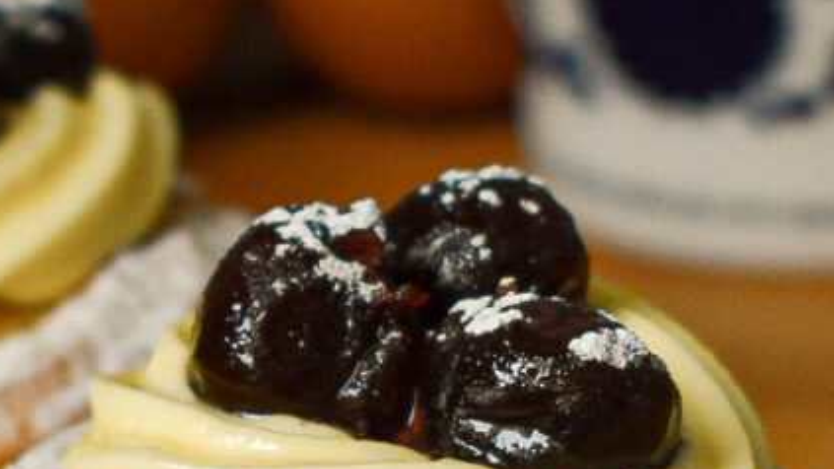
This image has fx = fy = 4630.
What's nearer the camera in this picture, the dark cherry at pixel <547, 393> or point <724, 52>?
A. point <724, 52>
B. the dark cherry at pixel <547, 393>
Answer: B
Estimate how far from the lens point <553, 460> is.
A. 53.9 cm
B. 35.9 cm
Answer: B
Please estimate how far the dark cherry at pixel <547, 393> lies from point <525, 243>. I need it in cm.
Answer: 1.8 cm
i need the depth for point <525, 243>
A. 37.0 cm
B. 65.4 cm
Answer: A
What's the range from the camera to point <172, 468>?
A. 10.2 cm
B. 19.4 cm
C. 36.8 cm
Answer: C
